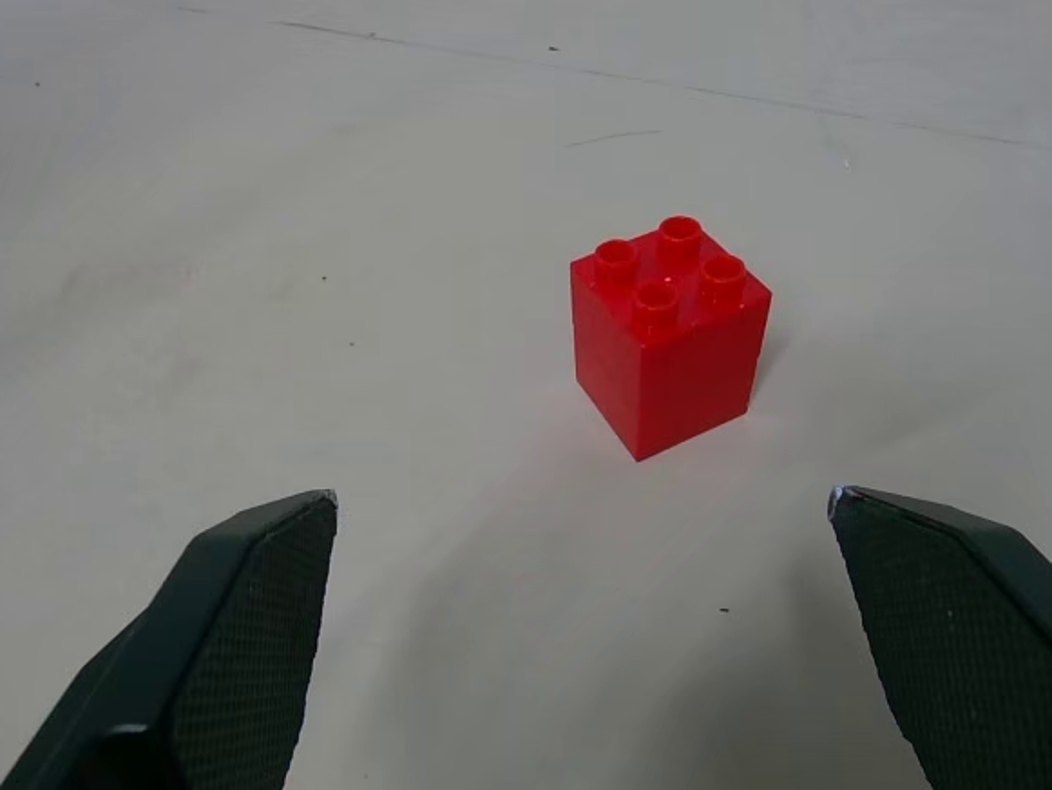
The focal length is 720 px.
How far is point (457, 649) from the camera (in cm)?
13.5
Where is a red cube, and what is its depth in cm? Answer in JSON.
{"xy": [672, 336], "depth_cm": 13.4}
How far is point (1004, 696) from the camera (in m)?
0.066
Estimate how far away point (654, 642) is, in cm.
13.2
